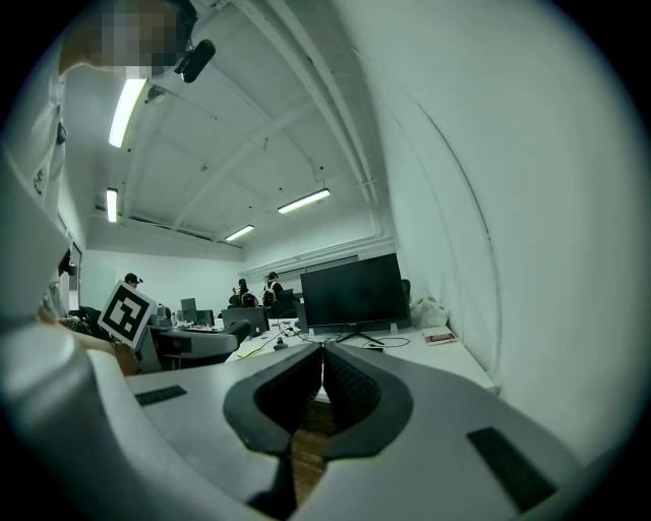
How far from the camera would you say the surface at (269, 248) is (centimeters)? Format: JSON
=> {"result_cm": 419.1}
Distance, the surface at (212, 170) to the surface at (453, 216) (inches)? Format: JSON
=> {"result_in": 122.6}
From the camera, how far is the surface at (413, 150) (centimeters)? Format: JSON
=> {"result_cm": 62.6}
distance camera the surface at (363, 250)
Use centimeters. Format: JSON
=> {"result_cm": 323.0}
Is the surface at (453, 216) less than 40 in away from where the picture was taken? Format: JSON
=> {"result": true}
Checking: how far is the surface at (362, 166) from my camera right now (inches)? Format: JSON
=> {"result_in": 80.1}
